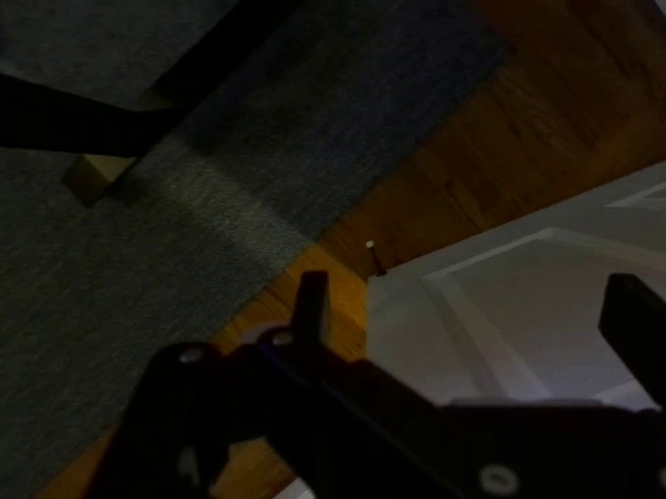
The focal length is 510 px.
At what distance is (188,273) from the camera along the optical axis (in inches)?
45.97

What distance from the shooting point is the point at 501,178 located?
1.094 m

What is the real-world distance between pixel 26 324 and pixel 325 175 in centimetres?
75.3

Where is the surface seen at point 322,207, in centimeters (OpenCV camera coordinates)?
(-2.1, -9.3, 112.8)

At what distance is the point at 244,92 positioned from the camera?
3.613 ft

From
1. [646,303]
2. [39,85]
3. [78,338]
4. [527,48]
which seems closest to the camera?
[646,303]

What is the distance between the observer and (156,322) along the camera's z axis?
3.901 feet

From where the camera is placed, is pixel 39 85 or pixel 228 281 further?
pixel 228 281

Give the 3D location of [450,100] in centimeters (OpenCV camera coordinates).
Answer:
(25.3, -32.0, 107.7)

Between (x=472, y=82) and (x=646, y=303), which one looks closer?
(x=646, y=303)

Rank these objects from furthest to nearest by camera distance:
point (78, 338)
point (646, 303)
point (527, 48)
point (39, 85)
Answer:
point (78, 338) → point (527, 48) → point (39, 85) → point (646, 303)

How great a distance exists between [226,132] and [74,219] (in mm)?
387

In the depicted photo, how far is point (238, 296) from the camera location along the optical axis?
116.9cm

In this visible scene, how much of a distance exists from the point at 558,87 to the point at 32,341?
1.293 m

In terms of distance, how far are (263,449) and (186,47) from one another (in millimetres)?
917

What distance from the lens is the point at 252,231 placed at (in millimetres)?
1145

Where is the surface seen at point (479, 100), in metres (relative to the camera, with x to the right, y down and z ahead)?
(0.314, -0.320, 1.073)

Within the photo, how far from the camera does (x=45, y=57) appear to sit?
1.120m

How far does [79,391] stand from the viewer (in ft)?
4.014

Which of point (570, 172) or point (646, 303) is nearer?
point (646, 303)

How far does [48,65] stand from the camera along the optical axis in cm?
112.2

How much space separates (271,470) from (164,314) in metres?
0.447

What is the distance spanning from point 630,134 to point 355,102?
23.66 inches
